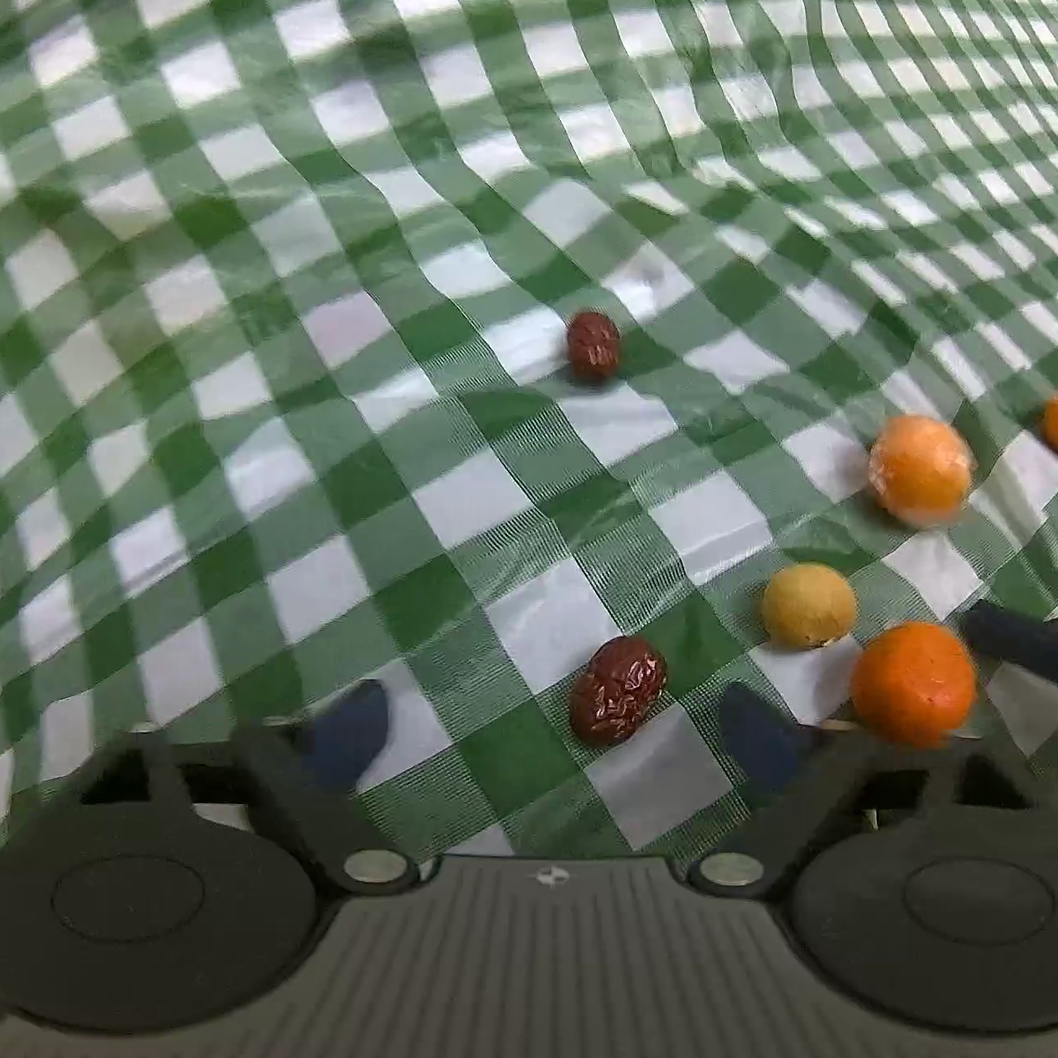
If tape were laid horizontally from the left edge of the picture, which would it reach using less tape, the yellow-green fruit @ 808,604 or the wrinkled date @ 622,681? -> The wrinkled date
Leave the rightmost of the two items and take the other. Which one gets taken, the yellow-green fruit @ 808,604 or the wrinkled date? -> The wrinkled date
